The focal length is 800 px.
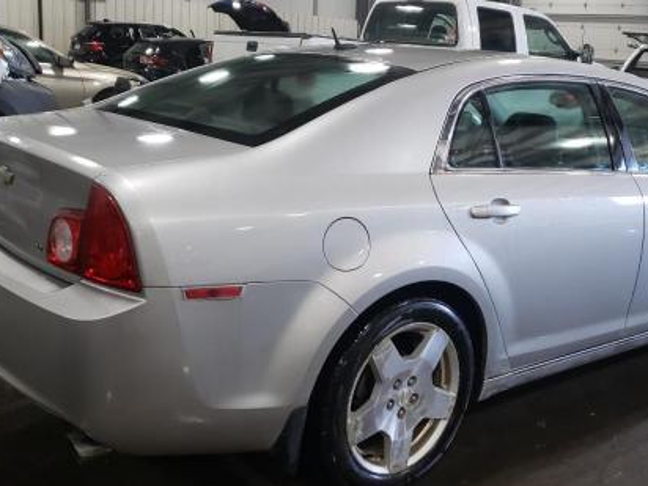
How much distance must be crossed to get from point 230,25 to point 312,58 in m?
19.7

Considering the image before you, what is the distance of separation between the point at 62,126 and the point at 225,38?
22.2 feet

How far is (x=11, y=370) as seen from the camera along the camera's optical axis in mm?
2391

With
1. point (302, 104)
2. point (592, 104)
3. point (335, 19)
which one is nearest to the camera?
point (302, 104)

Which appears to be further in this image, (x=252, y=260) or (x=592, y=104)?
(x=592, y=104)

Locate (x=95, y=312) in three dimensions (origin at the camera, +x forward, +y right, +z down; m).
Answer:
(2.13, -0.59, 0.18)

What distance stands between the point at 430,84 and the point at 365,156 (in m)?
0.44

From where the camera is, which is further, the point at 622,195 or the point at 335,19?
the point at 335,19

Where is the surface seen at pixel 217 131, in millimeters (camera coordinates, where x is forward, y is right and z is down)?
(2650, -345, -365)

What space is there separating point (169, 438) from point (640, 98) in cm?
251

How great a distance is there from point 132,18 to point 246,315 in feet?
62.3

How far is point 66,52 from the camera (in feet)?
60.7

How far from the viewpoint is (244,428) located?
7.57 ft

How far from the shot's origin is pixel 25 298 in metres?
2.29

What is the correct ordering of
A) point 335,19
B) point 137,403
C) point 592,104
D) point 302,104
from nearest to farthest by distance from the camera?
1. point 137,403
2. point 302,104
3. point 592,104
4. point 335,19

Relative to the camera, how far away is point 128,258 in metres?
2.11

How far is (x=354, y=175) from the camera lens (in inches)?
97.4

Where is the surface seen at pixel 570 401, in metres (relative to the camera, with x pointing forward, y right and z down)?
(3.54, 1.11, 0.72)

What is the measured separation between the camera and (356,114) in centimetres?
259

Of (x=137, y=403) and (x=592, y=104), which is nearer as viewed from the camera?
(x=137, y=403)

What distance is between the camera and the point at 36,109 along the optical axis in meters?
6.31

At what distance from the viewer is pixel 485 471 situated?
2.91 meters

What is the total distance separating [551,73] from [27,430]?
7.99ft
